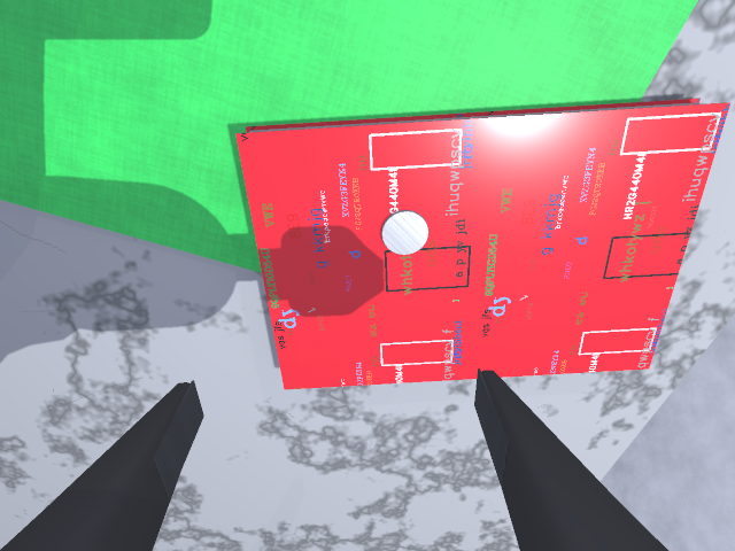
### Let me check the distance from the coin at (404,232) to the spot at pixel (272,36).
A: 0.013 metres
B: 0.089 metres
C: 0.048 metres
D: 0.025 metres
B

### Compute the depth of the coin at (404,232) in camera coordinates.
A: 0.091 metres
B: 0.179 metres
B

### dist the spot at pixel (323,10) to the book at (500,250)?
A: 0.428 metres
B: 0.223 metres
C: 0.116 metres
C

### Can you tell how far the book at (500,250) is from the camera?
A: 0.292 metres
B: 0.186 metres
B

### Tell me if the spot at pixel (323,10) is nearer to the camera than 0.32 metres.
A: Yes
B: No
A

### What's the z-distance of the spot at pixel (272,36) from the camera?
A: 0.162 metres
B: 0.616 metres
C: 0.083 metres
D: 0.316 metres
A

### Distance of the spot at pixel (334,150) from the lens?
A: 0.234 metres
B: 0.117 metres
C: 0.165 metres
C

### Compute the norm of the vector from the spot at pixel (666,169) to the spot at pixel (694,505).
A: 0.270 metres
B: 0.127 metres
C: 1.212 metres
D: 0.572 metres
D

